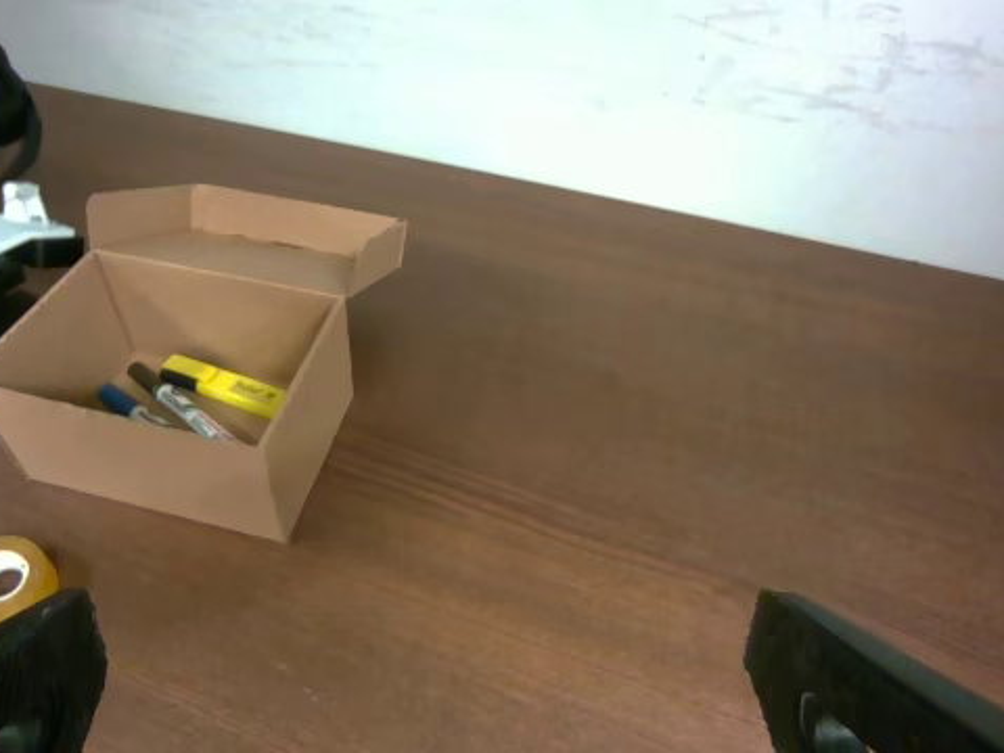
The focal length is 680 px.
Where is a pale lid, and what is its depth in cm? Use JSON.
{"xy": [300, 243], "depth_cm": 58.2}
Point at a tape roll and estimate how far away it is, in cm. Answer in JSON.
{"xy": [3, 578], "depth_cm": 41.4}
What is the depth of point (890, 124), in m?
0.587
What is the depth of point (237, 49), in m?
0.755
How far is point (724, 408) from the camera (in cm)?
52.4
